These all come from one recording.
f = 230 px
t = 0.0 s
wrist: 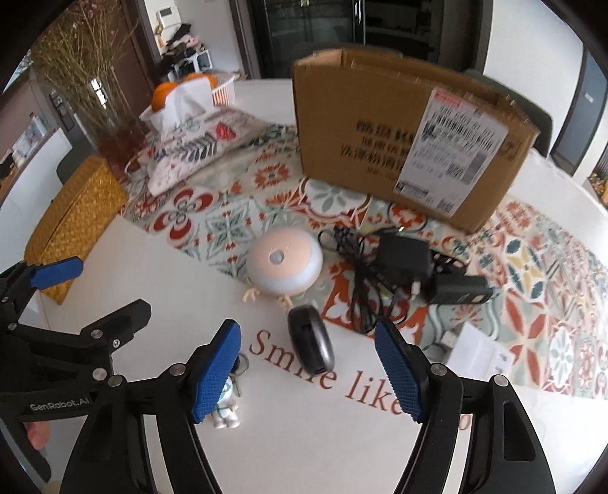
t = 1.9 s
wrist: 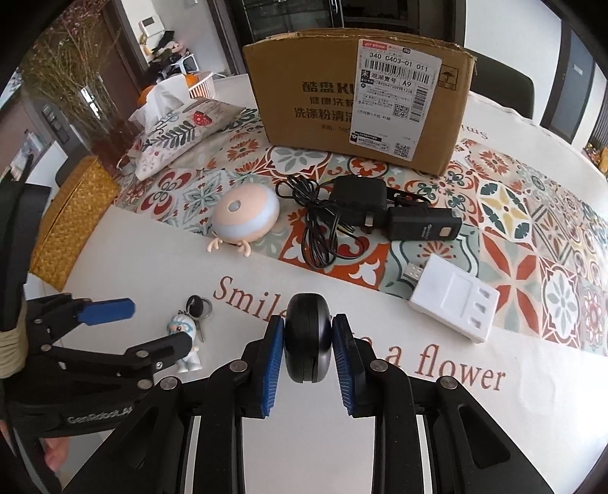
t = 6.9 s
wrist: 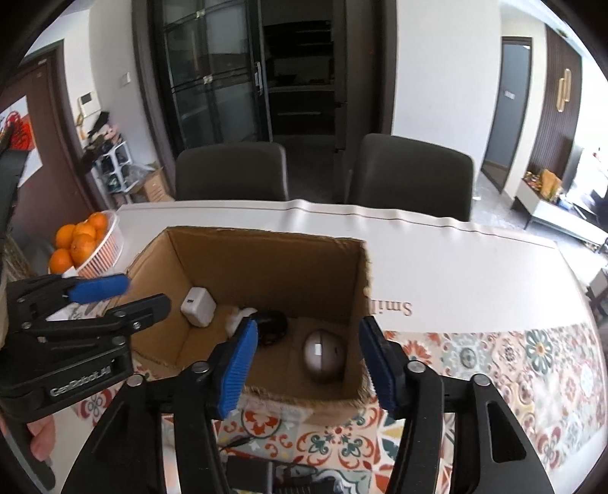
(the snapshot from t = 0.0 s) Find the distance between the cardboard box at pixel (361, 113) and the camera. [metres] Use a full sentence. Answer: From where the picture was taken, the cardboard box at pixel (361, 113) is about 0.182 meters away.
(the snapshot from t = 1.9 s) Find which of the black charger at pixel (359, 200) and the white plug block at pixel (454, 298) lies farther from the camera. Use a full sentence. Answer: Of the two, the black charger at pixel (359, 200) and the white plug block at pixel (454, 298), the farther is the black charger.
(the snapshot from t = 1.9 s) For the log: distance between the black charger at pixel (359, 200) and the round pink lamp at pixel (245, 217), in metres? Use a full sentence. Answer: From the black charger at pixel (359, 200) to the round pink lamp at pixel (245, 217) it is 0.103 meters.
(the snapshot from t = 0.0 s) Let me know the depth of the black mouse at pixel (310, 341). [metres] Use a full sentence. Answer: The camera's distance to the black mouse at pixel (310, 341) comes out to 0.150 meters.
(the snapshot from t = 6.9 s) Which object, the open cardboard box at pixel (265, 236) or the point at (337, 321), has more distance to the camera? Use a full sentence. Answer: Of the two, the open cardboard box at pixel (265, 236) and the point at (337, 321), the farther is the point at (337, 321).
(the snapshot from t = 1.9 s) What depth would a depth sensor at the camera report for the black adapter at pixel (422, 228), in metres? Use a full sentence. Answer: The estimated depth of the black adapter at pixel (422, 228) from the camera is 0.188 meters.
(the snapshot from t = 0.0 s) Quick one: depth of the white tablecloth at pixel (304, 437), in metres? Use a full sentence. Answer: The camera is separated from the white tablecloth at pixel (304, 437) by 0.155 meters.
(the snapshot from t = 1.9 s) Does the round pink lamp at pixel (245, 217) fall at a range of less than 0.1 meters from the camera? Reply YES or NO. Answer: NO
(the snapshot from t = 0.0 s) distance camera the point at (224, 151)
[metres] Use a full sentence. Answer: The photo places the point at (224, 151) at a depth of 0.331 meters.
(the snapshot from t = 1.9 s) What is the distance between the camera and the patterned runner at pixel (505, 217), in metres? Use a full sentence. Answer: The distance between the lens and the patterned runner at pixel (505, 217) is 0.199 meters.
